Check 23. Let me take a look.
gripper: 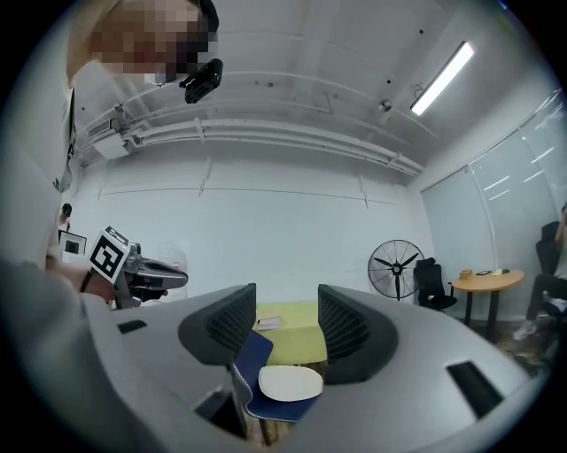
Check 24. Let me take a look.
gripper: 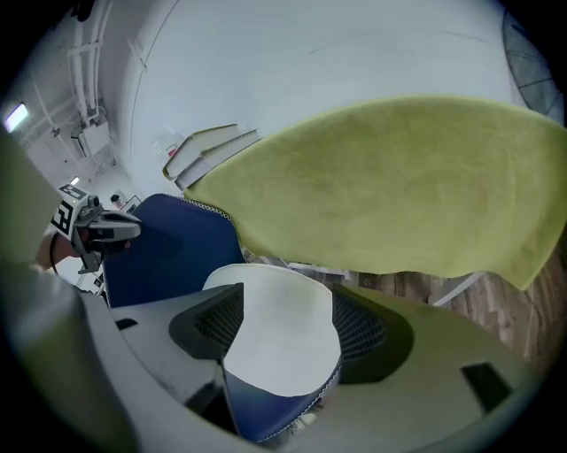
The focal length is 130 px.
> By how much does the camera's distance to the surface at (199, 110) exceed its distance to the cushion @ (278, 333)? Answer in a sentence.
My estimate is 51 centimetres.
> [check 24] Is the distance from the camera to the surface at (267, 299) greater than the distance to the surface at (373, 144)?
Yes
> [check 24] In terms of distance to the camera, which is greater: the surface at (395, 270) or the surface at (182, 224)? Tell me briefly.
The surface at (182, 224), I'd say.
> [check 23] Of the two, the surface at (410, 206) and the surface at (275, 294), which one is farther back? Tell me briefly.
The surface at (410, 206).
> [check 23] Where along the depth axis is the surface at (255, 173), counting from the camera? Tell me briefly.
Approximately 192 centimetres.
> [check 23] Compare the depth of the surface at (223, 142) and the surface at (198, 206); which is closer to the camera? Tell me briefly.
Looks like the surface at (198, 206).
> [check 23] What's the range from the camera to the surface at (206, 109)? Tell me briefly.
148 centimetres, roughly.
